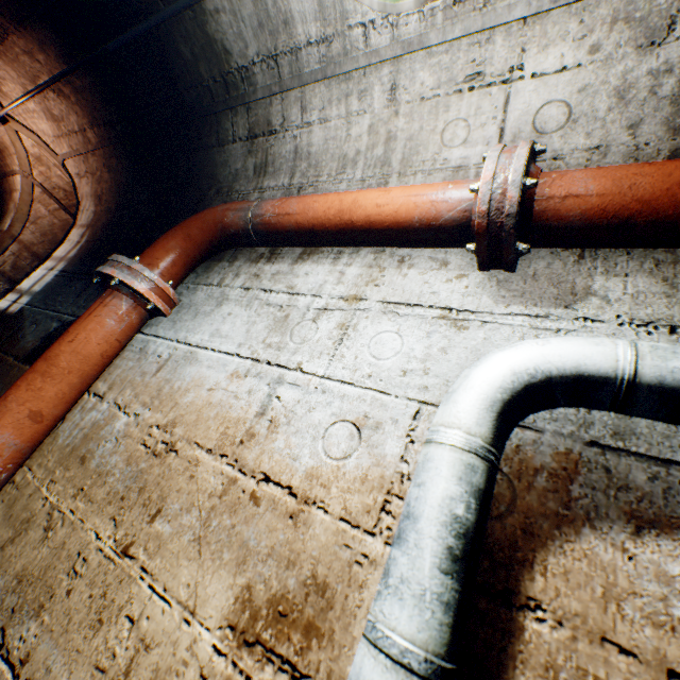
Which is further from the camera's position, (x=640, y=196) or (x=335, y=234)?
(x=335, y=234)

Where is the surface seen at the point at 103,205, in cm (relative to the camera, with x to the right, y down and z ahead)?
(-200, -114, 288)

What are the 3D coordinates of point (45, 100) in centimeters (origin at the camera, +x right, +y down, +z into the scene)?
(-246, -200, 284)

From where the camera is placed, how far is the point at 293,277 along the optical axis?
1.46 meters

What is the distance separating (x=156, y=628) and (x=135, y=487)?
41cm

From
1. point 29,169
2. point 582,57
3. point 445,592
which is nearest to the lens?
point 445,592

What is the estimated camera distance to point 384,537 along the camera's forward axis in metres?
0.75

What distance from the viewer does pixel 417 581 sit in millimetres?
541

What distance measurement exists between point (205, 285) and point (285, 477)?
44.6 inches

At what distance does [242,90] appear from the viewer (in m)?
1.92

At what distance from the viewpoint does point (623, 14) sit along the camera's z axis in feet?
3.55

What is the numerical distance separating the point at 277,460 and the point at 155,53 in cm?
253

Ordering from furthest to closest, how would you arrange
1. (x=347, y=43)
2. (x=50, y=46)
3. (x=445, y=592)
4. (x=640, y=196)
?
(x=50, y=46), (x=347, y=43), (x=640, y=196), (x=445, y=592)

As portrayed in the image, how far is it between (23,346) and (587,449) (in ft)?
8.93

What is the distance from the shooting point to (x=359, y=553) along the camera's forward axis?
75 centimetres

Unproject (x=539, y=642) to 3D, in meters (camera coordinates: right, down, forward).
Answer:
(0.34, 0.51, 0.58)

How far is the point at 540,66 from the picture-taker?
1.22m

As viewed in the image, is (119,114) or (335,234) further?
(119,114)

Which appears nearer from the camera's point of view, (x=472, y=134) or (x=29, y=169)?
(x=472, y=134)

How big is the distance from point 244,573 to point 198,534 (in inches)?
7.3

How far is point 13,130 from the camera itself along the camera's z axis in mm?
3352

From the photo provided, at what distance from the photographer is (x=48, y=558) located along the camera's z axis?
1034mm

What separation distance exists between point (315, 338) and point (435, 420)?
586 mm
